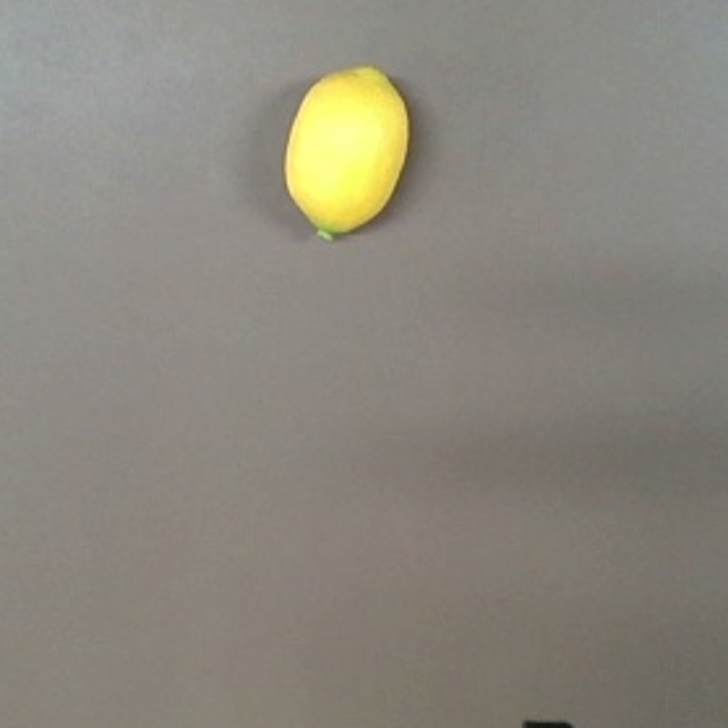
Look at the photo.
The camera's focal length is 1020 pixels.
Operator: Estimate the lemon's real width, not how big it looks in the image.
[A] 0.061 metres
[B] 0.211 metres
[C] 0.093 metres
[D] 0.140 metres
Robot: A
